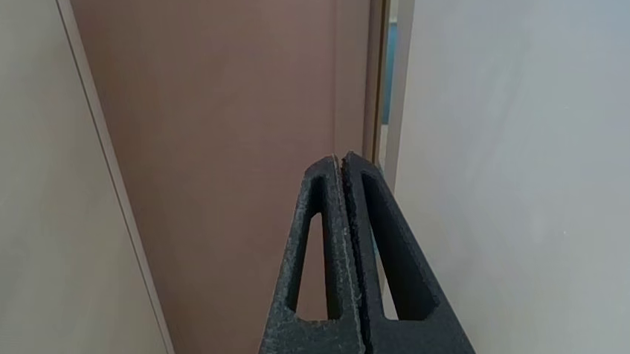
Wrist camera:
Length of the straight line joining the pale door located at (564, 143) and the brown wall panel located at (222, 105)? Tell me briefly.
Answer: About 37.8 cm, straight-line.
What's farther from the viewpoint: the brown wall panel located at (222, 105) or the surface at (471, 112)? Tell me briefly.
Answer: The more distant is the brown wall panel located at (222, 105).
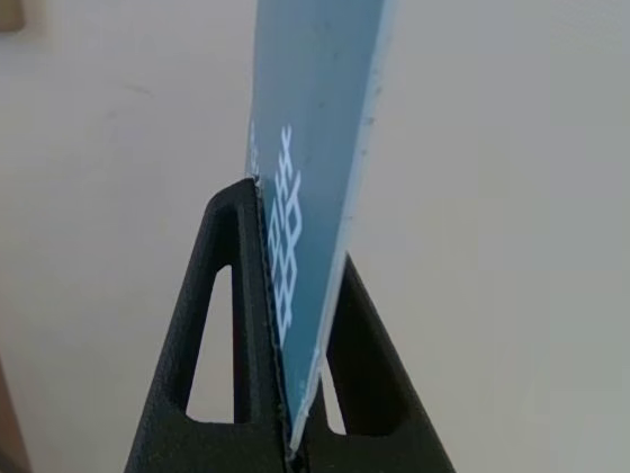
Length of the straight line joining the surface at (168, 199) and the surface at (452, 51)? Tell me briefly.
Answer: About 16.4 cm, straight-line.
What's farther from the viewpoint: the surface at (452, 51) or the surface at (529, 373)? Tell me briefly.
Answer: The more distant is the surface at (529, 373).
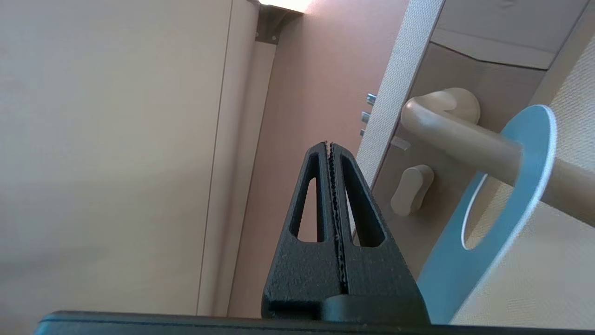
Length of the straight line joining the surface at (321, 17) and the surface at (293, 80)? Tell me briefly.
Answer: About 10.8 cm, straight-line.
What's farther from the viewpoint: the surface at (309, 93) or the surface at (567, 230)? Tell me briefly.
Answer: The more distant is the surface at (309, 93).
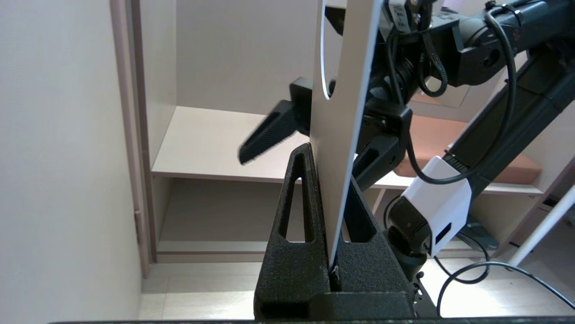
Length of the straight line joining the shelf niche located at (215, 140) and the surface at (276, 20)? Tell me briefly.
Answer: About 49.2 cm, straight-line.
What's farther from the viewpoint: the shelf niche located at (215, 140) or the surface at (138, 93)? Tell me briefly.
Answer: The more distant is the shelf niche located at (215, 140).
